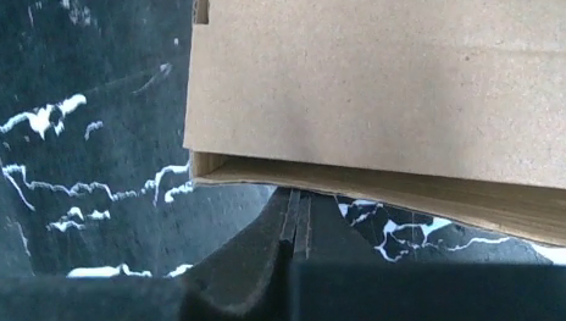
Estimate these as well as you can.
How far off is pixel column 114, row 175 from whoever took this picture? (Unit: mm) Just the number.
204
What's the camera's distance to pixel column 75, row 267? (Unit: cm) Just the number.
21.4
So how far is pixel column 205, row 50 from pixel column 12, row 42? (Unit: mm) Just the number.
130
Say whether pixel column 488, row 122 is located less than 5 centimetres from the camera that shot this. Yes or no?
No
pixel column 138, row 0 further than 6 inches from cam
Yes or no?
Yes
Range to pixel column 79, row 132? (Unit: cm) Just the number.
20.6
